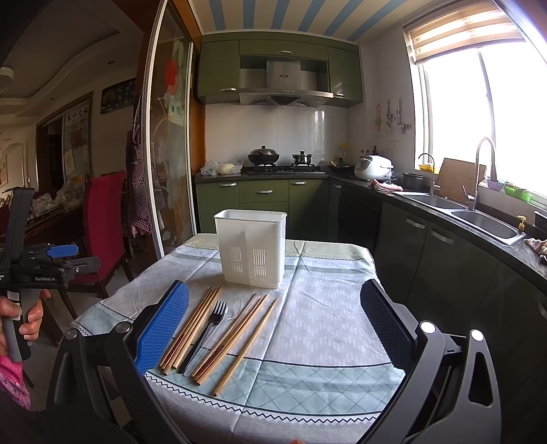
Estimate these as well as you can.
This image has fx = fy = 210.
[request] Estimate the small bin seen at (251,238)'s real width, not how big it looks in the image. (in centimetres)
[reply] 13.9 centimetres
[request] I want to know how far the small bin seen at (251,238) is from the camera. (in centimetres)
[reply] 41.0 centimetres
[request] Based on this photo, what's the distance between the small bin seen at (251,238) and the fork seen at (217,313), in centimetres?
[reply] 16.1 centimetres
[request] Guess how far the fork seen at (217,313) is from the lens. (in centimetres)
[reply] 36.3 centimetres
